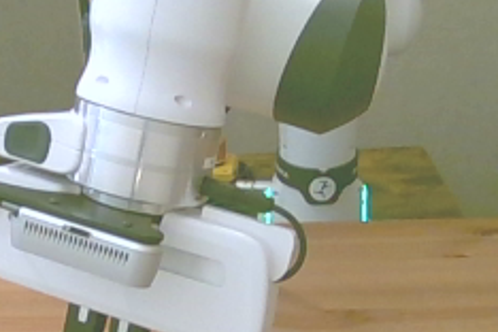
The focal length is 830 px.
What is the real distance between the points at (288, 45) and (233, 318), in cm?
16.9
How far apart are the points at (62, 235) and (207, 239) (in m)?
0.093
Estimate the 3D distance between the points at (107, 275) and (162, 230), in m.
0.047
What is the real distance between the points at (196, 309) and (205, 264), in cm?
2.7
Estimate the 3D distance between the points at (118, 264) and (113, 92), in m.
0.105
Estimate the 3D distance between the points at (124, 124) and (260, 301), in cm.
12.5
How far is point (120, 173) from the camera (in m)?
0.455
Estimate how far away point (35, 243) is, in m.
0.511
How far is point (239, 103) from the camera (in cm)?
53.7
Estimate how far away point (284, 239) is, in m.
0.475
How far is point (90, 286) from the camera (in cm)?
50.6
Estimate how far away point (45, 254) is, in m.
0.511
